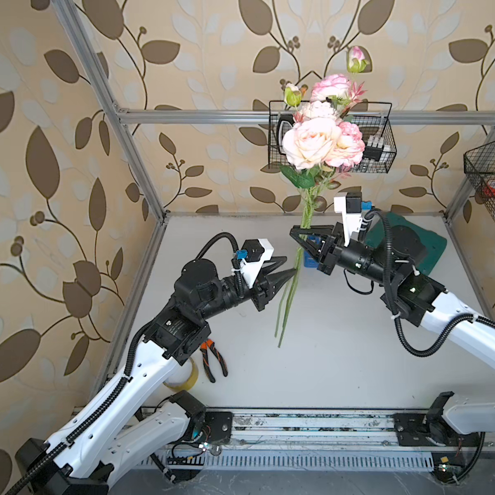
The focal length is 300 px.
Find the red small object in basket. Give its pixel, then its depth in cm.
(487, 189), 82.8 cm
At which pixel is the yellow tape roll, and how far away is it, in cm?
(189, 383), 80.2 cm
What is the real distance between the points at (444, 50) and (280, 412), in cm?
103.9
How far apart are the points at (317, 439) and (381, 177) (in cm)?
87.2
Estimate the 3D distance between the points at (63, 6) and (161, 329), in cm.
80.5
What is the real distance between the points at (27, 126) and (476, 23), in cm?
108.8
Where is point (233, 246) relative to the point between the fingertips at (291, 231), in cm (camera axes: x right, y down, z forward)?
-10.2, 2.9, -6.0
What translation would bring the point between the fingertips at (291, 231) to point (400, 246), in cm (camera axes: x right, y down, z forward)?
16.9, 2.9, -11.0
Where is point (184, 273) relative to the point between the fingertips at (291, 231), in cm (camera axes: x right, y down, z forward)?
-17.4, 7.2, -9.7
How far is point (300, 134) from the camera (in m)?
0.435
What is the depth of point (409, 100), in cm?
90.7
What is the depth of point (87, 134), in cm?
83.5
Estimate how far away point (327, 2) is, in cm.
73.1
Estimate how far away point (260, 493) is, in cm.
67.8
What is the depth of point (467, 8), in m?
0.740
